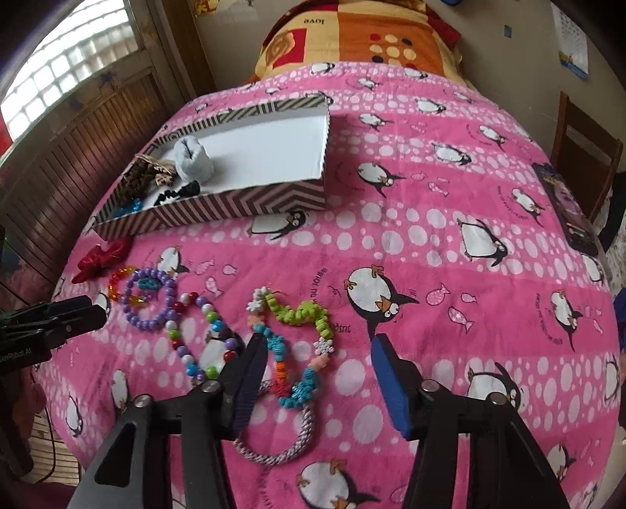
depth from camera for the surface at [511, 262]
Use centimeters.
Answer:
16.3 cm.
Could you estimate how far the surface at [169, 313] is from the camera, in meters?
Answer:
0.173 m.
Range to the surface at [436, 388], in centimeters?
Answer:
7.3 cm.
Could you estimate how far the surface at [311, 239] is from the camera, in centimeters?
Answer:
19.9 cm.
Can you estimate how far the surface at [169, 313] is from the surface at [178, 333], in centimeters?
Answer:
1.9 cm.
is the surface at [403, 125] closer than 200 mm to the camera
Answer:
No.
